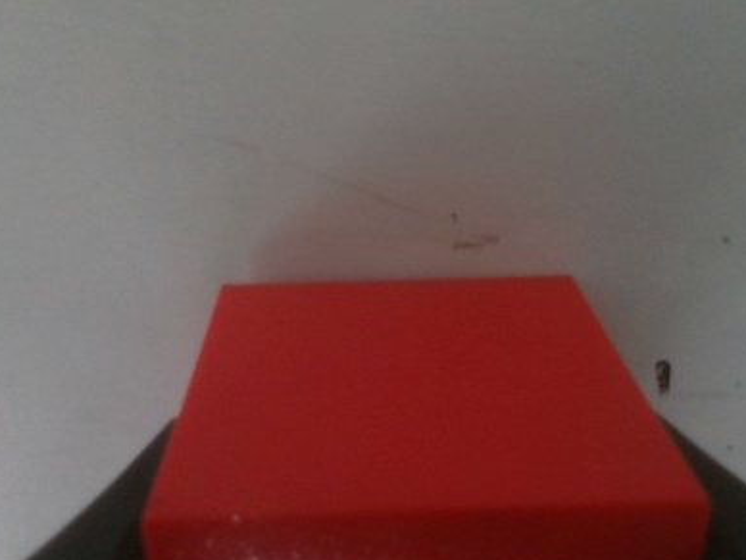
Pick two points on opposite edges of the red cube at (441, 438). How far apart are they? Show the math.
True span ≈ 5.1 cm
Opposite edges: (170, 438), (668, 438)
Span in the image = 668 − 170 = 498 px
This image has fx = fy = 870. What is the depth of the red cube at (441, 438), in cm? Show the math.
Depth = focal length × true span / span in the image = 870 × 5.1 / 498 = 8.9 cm
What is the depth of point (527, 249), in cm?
12.2
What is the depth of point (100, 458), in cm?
13.2
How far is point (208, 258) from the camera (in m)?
0.121
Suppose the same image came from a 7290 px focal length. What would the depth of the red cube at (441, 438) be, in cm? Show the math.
Depth = focal length × true span / span in the image = 7290 × 5.1 / 498 = 74.7 cm
